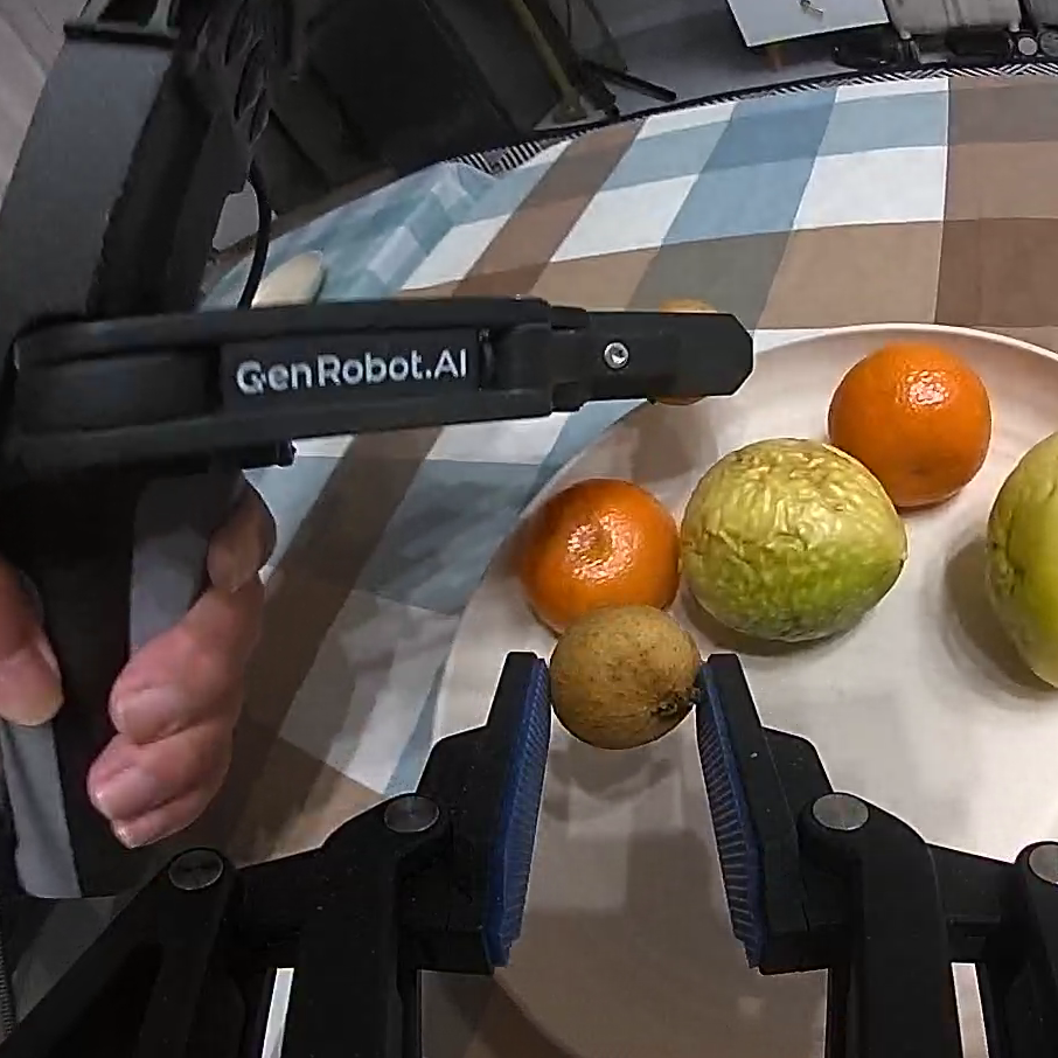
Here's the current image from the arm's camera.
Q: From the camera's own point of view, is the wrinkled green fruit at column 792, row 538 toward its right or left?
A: Right.
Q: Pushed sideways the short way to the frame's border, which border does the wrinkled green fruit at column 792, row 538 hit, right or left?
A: Right.
